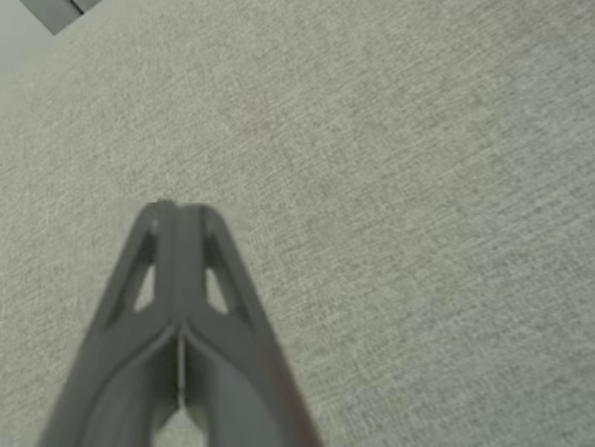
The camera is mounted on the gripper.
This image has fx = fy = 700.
Between the point at (496, 360) and the point at (445, 125), the one closer to the camera is the point at (496, 360).
The picture puts the point at (77, 280) at a depth of 25 cm.
The Euclidean distance from the point at (544, 419) to the point at (575, 84) measures 9 cm.
The point at (327, 171) has a depth from the camera of 22 cm.
The camera is separated from the point at (48, 361) by 23 cm.
distance from the point at (445, 125) to the point at (327, 171) is roughly 4 cm
A straight line from the point at (48, 361) to the point at (77, 280) would be 3 cm long.
